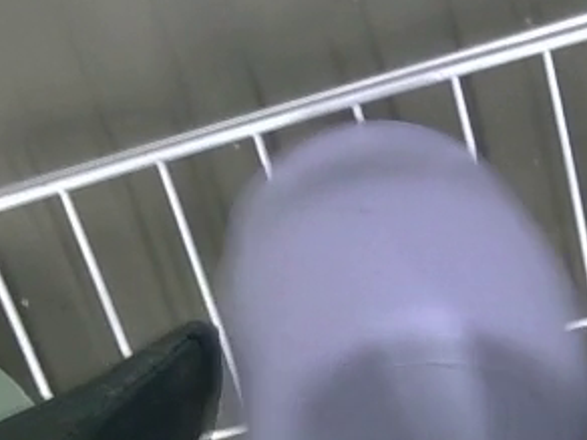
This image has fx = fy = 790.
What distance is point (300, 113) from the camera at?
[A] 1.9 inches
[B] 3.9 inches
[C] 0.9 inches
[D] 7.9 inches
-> D
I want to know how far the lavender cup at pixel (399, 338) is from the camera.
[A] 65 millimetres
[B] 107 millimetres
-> B
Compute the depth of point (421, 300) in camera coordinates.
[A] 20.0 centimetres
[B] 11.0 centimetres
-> B
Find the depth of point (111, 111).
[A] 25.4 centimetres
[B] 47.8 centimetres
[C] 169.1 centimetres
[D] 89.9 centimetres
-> A
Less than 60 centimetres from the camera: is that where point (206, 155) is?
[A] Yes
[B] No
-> A
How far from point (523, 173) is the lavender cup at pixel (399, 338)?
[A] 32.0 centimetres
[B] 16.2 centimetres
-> B
